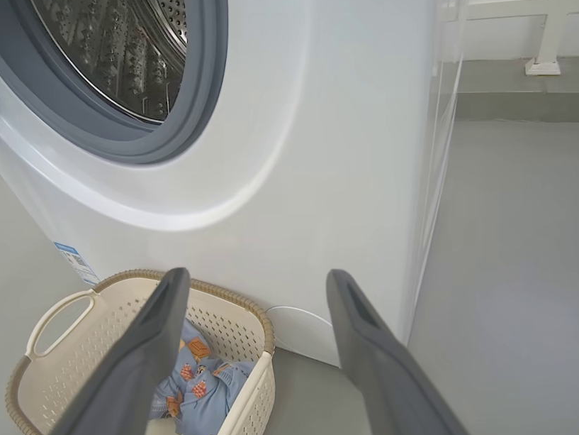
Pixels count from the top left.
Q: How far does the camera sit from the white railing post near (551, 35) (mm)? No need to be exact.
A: Along the camera's viewing axis, the white railing post near (551, 35) is 930 millimeters out.
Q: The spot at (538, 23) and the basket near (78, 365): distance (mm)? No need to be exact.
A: A straight line from the spot at (538, 23) to the basket near (78, 365) would be 1261 millimeters long.
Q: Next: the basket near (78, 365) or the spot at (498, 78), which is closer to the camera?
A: Of the basket near (78, 365) and the spot at (498, 78), the shallower in depth is the basket near (78, 365).
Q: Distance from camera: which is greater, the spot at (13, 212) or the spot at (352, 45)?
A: As for the spot at (13, 212) and the spot at (352, 45), the farther away is the spot at (13, 212).
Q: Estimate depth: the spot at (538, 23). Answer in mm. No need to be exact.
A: The z-distance from the camera to the spot at (538, 23) is 966 millimeters.
